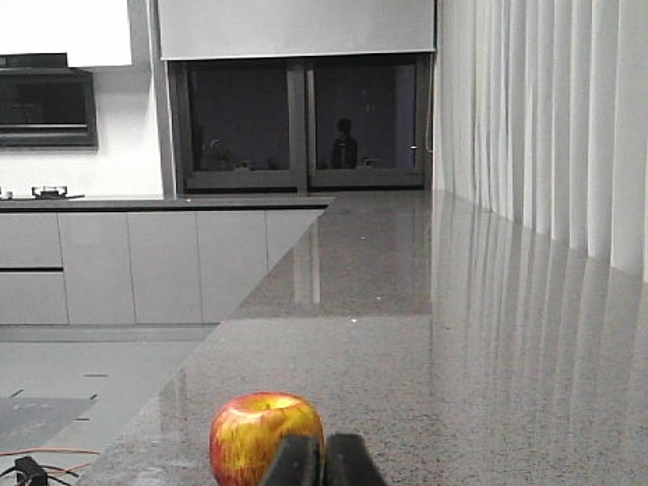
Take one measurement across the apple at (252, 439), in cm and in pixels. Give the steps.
Actual size ≈ 7.1 cm
Edge pixels: (213, 472), (303, 399)
Size in the image = √((303 − 213)² + (472 − 399)²) = 116 px
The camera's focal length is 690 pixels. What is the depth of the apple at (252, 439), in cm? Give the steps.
Depth = focal length × actual size ÷ size in the image = 690 × 7.1 ÷ 116 = 42.2 cm
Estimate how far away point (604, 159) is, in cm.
136.5
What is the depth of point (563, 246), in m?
1.600
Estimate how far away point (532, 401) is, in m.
0.603
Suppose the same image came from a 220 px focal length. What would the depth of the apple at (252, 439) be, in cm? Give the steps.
Depth = focal length × actual size ÷ size in the image = 220 × 7.1 ÷ 116 = 13.5 cm
